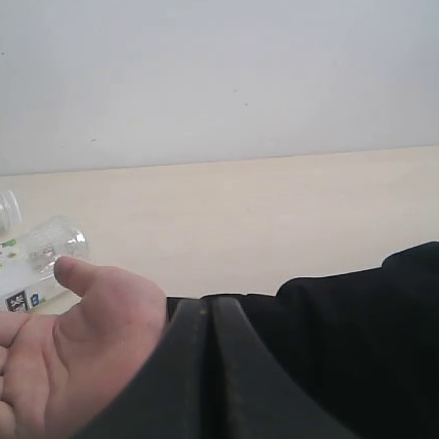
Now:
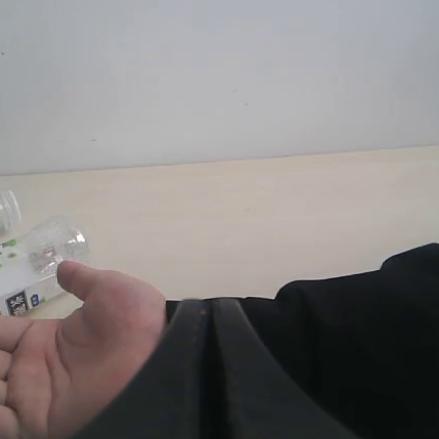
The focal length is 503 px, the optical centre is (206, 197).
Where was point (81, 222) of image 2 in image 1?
[81, 222]
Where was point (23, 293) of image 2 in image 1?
[23, 292]
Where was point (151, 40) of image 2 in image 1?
[151, 40]
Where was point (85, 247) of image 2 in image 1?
[85, 246]
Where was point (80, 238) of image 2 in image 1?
[80, 238]
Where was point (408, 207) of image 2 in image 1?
[408, 206]
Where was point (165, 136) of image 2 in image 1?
[164, 136]
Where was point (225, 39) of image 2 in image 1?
[225, 39]
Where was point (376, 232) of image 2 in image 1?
[375, 232]
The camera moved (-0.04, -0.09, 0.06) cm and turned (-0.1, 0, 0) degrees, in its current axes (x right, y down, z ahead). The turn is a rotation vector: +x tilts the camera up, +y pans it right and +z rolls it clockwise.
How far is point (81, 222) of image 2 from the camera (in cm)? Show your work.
In image 1: (81, 222)
Lens distortion: small
Corrected for the turn = (81, 222) rotated by (0.1, 0, 0) degrees = (81, 221)
Shift in y = 221 - 222 = -1 px, too small to triangulate
Estimated depth ≈ 51.0 cm
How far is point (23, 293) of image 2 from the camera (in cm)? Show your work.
In image 1: (23, 292)
Lens distortion: small
Corrected for the turn = (23, 292) rotated by (0.1, 0, 0) degrees = (23, 291)
Shift in y = 291 - 293 = -2 px, too small to triangulate
Estimated depth ≈ 38.2 cm
